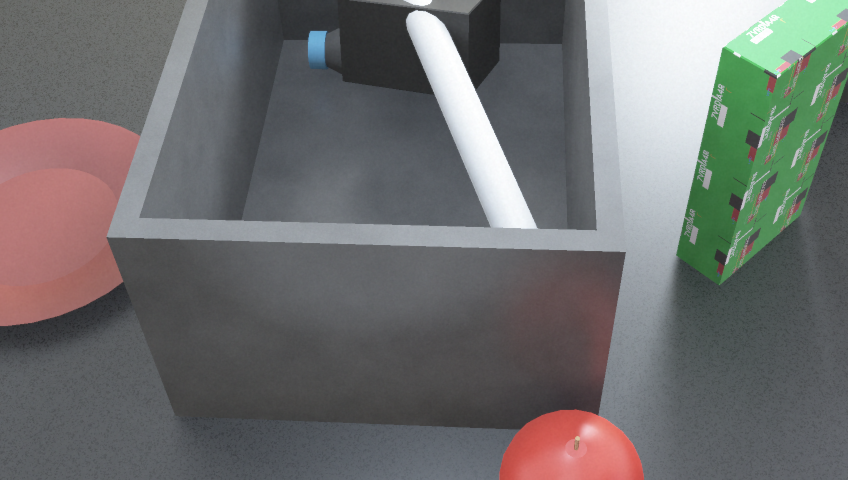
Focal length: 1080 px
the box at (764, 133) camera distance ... 0.625 m
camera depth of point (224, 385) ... 0.645 m
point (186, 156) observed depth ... 0.636 m
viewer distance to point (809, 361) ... 0.687 m
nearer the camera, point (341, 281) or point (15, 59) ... point (341, 281)
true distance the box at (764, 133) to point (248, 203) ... 0.365 m
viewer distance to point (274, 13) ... 0.870 m
